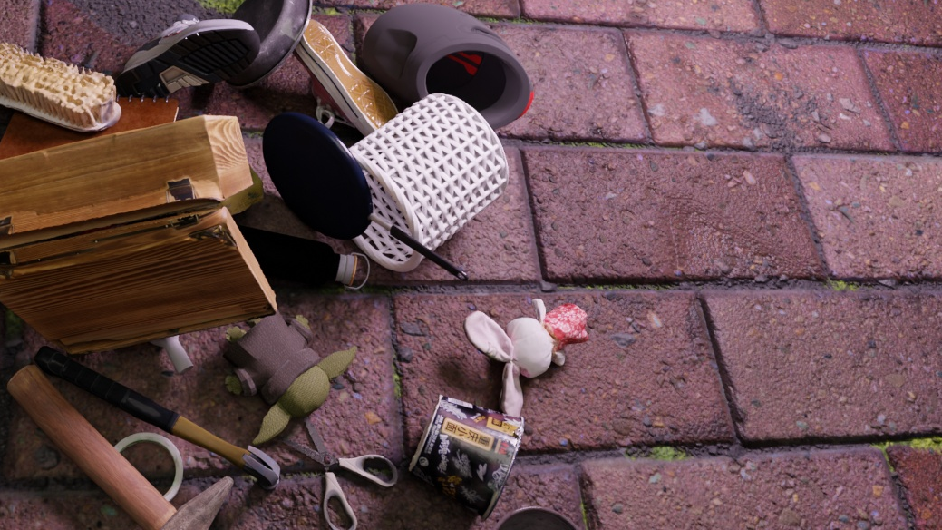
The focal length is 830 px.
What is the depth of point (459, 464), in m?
1.001
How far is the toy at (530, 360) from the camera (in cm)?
116.4
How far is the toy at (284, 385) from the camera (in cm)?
107.8
